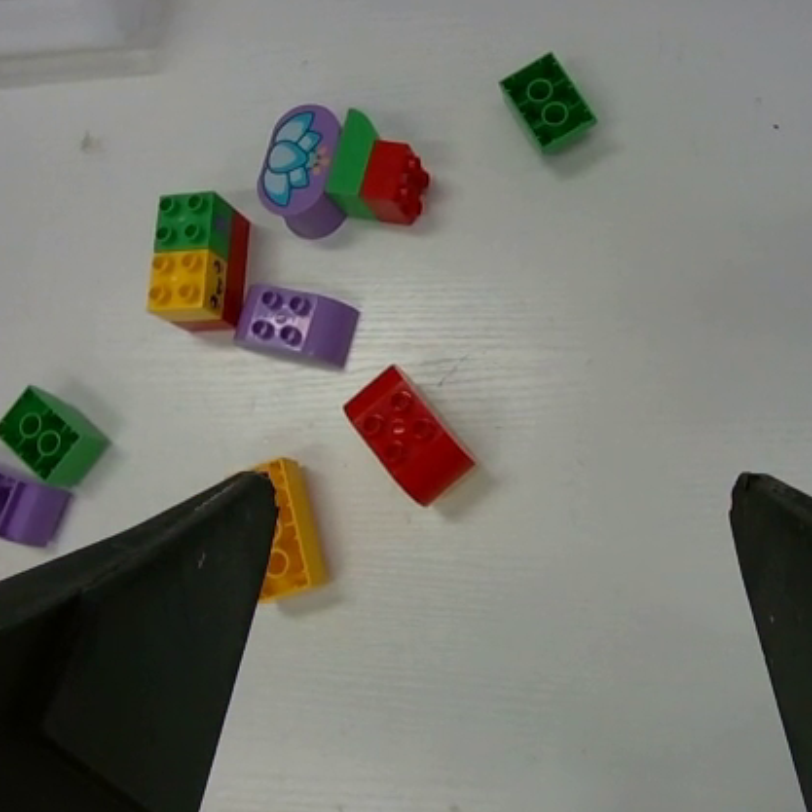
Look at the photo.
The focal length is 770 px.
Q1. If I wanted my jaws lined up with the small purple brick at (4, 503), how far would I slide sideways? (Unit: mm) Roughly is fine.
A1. left 258

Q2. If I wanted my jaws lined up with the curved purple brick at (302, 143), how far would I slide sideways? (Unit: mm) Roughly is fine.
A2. left 102

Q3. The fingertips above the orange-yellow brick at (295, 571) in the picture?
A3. yes

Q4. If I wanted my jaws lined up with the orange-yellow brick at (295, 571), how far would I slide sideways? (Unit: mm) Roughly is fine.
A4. left 96

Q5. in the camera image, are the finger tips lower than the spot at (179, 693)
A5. no

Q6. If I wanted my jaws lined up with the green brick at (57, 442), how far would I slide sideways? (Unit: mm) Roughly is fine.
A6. left 230

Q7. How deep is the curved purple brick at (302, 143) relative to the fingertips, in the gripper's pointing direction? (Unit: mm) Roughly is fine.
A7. 268

